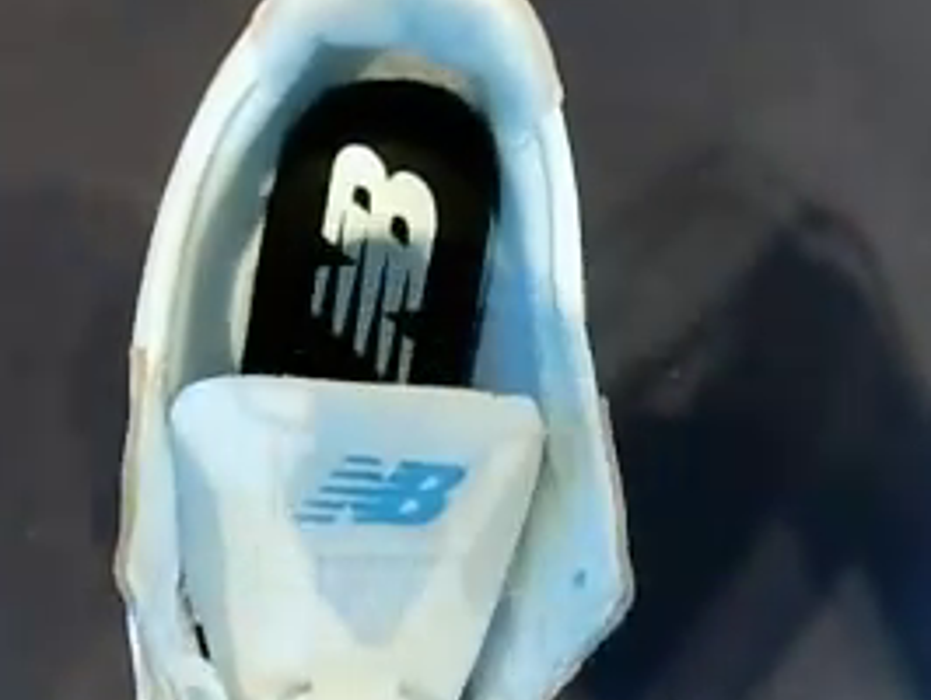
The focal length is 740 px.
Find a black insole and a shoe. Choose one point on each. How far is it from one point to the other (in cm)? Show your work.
Black insole: pixel (390, 169), depth ≈ 17.2 cm
Shoe: pixel (372, 519), depth ≈ 12.6 cm
Offset in the image plane ≈ 8.1 cm
Depth offset = 17.2 - 12.6 = 4.6 cm
Straight-line distance = sqrt(offset in the image plane^2 + depth offset^2) = sqrt(8.1^2 + 4.6^2) = 9.3 cm
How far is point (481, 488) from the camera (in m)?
0.13
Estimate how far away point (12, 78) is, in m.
0.20
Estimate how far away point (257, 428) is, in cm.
12.2
